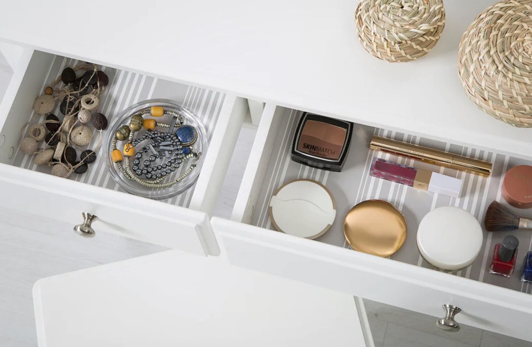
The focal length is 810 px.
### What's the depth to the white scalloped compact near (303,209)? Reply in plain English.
Roughly 87.1 centimeters.

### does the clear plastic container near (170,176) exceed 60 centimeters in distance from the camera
yes

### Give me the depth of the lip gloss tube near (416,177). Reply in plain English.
Looks like 86.5 centimeters.

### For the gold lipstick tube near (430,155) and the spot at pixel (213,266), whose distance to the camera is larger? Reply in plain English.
The spot at pixel (213,266) is farther.

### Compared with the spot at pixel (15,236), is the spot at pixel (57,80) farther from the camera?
no

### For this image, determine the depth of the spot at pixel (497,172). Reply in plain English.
Roughly 87.0 centimeters.

